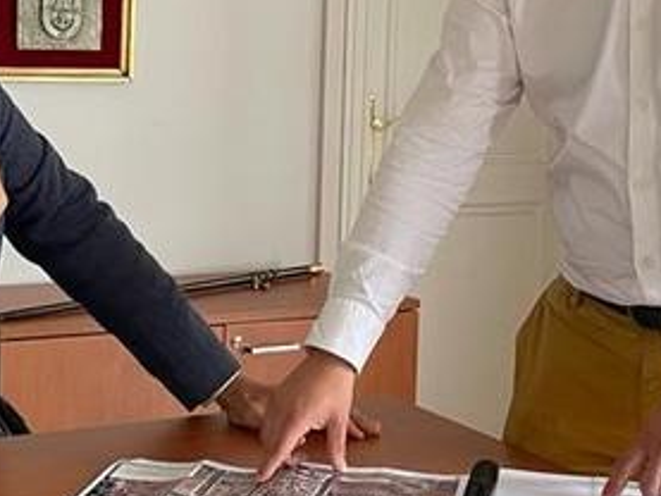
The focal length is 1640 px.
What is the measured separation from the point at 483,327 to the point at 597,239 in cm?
228

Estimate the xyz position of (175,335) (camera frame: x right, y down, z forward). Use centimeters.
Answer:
(-18, 10, 193)

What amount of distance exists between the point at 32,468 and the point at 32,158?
49 centimetres

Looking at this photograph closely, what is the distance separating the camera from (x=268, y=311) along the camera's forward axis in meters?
3.26

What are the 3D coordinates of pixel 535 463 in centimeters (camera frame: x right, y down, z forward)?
(22, 23, 176)

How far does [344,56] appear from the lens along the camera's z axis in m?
3.81

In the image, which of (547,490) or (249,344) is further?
(249,344)

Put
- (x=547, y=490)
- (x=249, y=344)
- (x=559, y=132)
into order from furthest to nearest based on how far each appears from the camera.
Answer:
1. (x=249, y=344)
2. (x=559, y=132)
3. (x=547, y=490)

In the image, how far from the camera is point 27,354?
2.90 meters

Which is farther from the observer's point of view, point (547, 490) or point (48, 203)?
point (48, 203)

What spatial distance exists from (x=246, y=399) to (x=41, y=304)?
53.5 inches

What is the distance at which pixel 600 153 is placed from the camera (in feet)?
6.16

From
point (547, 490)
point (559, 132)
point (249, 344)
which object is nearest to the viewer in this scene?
point (547, 490)

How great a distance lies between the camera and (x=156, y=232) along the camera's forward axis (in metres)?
3.60

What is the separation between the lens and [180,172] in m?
3.63

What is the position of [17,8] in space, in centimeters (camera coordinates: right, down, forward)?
(-65, -50, 335)

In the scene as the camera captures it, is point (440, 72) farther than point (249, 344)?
No

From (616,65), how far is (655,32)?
6cm

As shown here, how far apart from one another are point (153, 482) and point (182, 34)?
213cm

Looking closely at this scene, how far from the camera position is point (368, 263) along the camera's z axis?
1.82 meters

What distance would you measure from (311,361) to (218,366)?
234 millimetres

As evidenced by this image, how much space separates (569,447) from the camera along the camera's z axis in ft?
6.34

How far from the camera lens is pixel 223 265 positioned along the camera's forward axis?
371 cm
